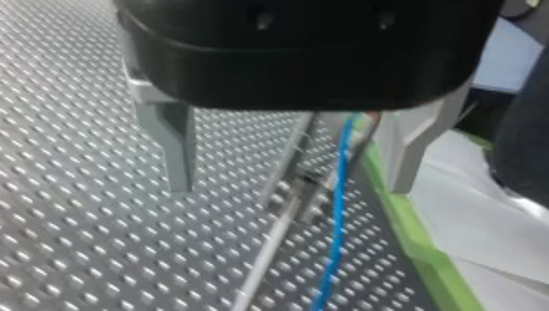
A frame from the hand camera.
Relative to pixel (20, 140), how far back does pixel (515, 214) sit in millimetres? 389
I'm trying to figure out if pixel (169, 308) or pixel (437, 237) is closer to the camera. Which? pixel (169, 308)
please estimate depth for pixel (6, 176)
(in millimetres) 351
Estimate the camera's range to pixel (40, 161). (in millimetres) 380
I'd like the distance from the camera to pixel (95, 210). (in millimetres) 359
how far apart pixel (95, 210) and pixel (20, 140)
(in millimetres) 87
